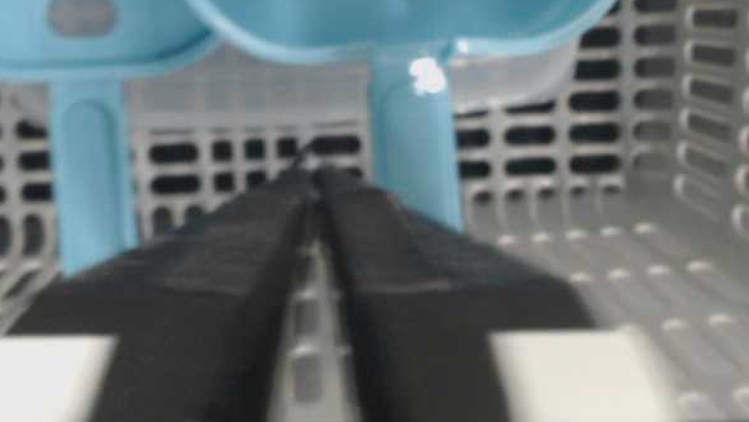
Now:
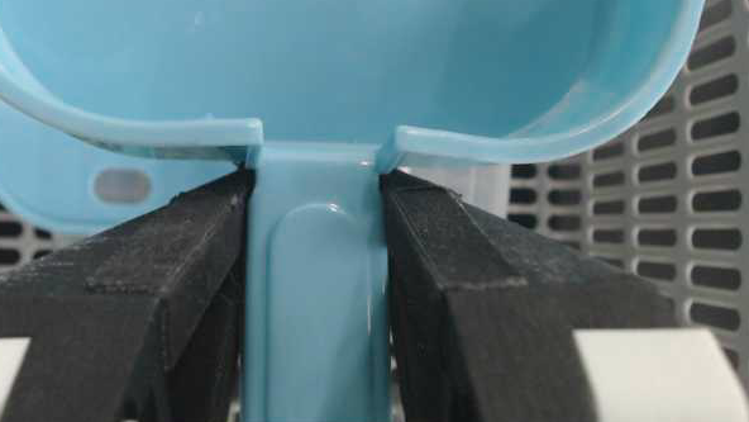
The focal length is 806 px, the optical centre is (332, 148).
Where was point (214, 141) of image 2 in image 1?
moved
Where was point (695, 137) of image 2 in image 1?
out of view
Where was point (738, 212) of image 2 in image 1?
out of view
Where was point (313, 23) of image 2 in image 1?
out of view
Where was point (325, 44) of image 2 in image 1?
out of view
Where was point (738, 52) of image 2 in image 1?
out of view
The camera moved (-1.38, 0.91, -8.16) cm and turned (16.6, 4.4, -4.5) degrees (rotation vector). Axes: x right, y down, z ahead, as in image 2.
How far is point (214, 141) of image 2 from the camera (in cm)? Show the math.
In image 1: it moved, so can't triangulate
Depth ≈ 13.0 cm
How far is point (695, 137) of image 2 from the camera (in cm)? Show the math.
In image 1: out of view, so can't triangulate
Depth ≈ 36.0 cm
